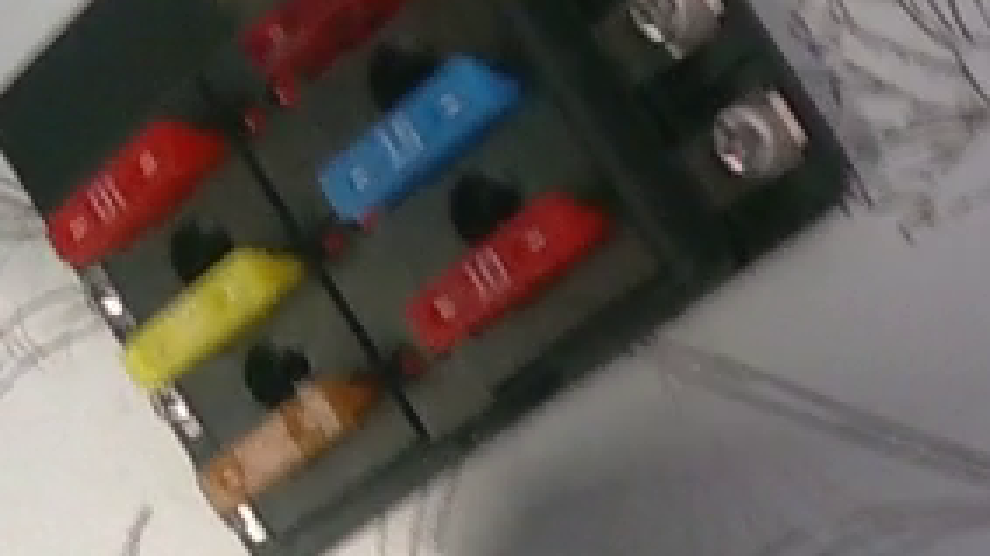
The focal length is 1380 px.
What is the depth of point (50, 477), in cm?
18.6
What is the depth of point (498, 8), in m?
0.13
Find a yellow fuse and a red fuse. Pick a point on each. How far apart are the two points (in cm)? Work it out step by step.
Yellow fuse: at (253, 281), depth ≈ 13.3 cm
Red fuse: at (533, 250), depth ≈ 12.2 cm
Difference across the image ≈ 2.7 cm
Depth difference = 13.3 − 12.2 = 1.1 cm
Total distance = √(difference across the image² + depth difference²) = √(2.7² + 1.1²) = 2.9 cm
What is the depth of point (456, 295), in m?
0.12
